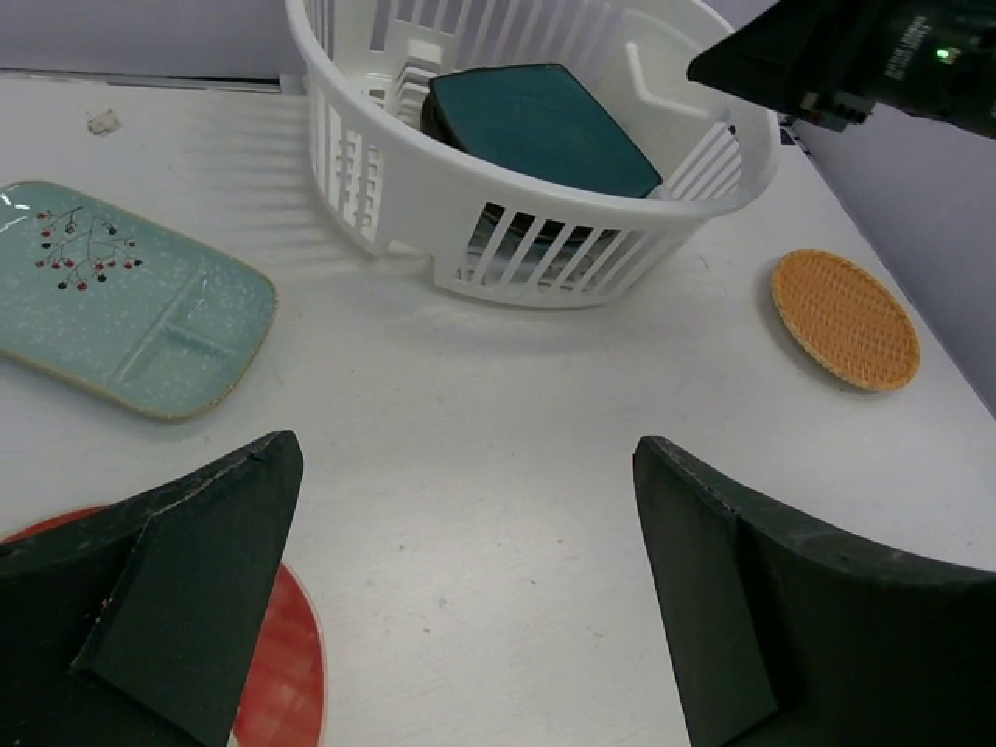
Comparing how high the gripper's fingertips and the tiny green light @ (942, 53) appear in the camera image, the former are lower.
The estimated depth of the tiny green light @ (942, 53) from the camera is 13 in.
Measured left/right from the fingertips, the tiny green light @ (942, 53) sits 10 in to the right.
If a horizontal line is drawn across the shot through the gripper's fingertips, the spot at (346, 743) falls below it.
